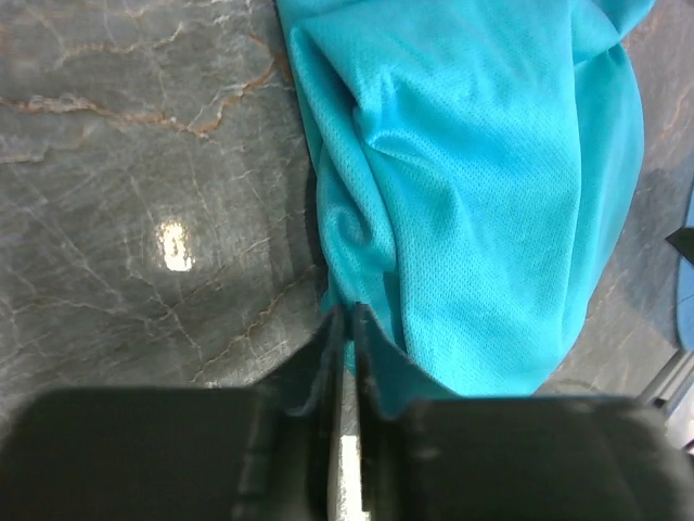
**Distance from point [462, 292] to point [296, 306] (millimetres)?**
61 mm.

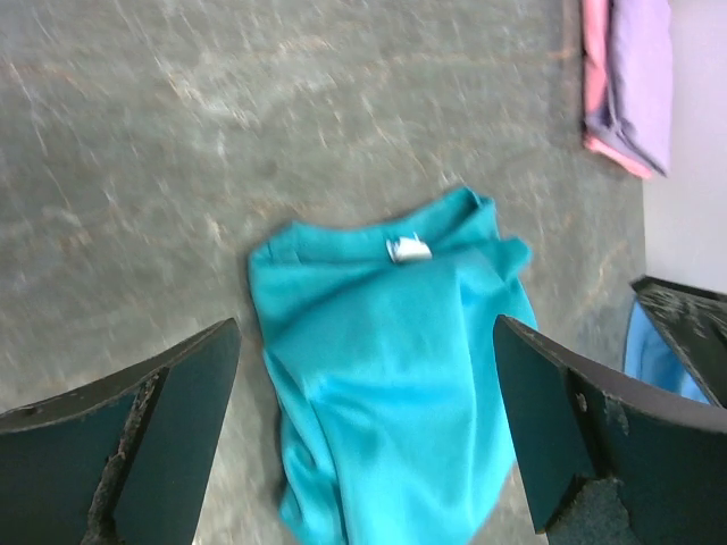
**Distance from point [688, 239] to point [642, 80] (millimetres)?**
265 mm.

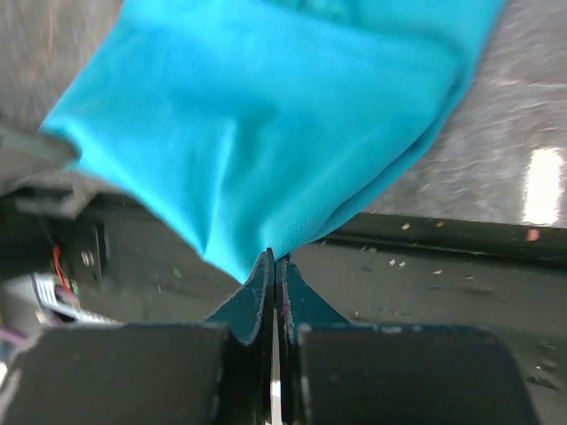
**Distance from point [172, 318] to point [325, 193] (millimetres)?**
212 mm.

